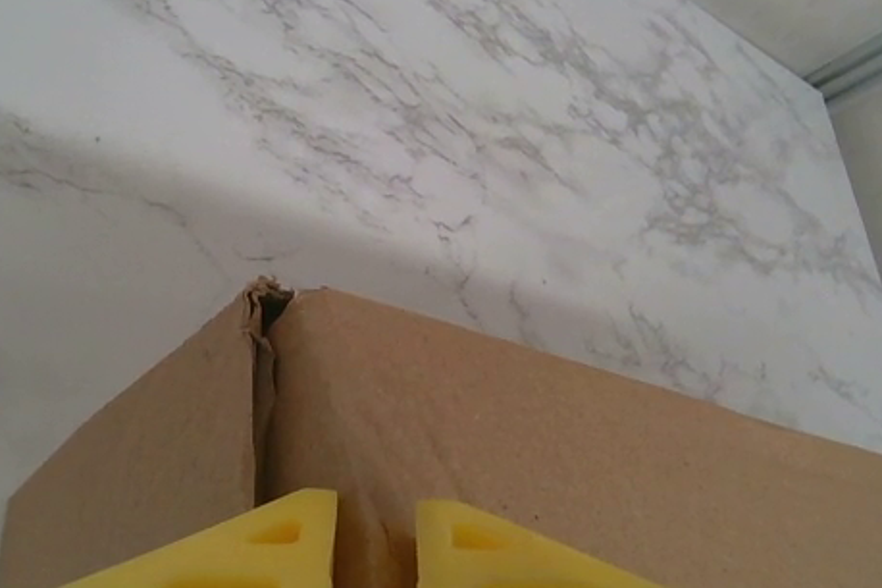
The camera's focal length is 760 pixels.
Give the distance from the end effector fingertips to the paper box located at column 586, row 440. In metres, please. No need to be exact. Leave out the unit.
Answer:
0.06
